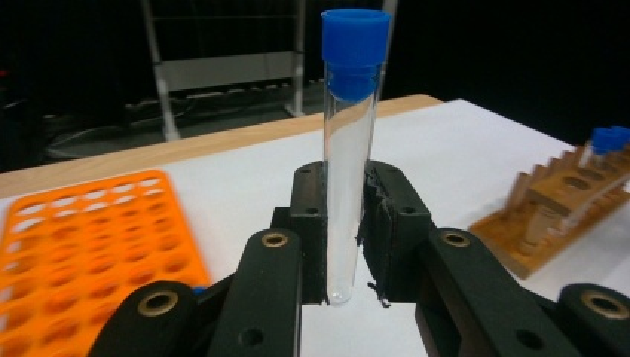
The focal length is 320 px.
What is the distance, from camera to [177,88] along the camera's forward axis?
168.4 cm

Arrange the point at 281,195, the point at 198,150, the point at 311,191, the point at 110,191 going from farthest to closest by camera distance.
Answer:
the point at 198,150, the point at 281,195, the point at 110,191, the point at 311,191

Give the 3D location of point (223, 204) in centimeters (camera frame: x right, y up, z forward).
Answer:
(-10.1, -2.8, 35.7)

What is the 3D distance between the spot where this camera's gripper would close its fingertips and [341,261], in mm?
22

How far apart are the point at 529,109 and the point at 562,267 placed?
94.1cm

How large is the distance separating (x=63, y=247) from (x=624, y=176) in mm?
484

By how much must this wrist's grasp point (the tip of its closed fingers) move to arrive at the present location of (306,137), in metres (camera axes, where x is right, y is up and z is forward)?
(-0.022, 0.072, 0.386)

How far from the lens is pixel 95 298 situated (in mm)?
203

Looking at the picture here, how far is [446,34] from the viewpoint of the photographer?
51.25 inches

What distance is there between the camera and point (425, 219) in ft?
0.245

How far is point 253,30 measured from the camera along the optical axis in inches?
76.46

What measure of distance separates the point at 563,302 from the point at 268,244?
5.8 centimetres

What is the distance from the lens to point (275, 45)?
2.063 meters

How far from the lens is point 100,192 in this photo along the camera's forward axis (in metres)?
0.290

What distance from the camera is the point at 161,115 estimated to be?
6.413 ft

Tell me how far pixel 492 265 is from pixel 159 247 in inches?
9.26

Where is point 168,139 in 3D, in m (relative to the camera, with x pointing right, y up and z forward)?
(-0.761, 0.209, 1.673)

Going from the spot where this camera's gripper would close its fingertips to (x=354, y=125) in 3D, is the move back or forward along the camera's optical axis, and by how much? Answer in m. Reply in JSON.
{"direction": "back", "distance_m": 0.039}

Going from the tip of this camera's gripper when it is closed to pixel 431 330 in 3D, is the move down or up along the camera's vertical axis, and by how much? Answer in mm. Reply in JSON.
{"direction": "down", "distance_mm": 26}

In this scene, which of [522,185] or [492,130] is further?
[492,130]

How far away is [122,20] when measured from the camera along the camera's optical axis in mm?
1665

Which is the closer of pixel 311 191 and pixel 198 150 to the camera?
pixel 311 191

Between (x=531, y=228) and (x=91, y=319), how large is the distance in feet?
1.139

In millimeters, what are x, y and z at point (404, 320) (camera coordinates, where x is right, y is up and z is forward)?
(71, -112, 256)

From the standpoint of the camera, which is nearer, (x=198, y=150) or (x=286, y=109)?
(x=198, y=150)

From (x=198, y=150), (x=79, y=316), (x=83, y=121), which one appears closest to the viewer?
(x=79, y=316)

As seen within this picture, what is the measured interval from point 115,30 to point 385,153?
182.3 centimetres
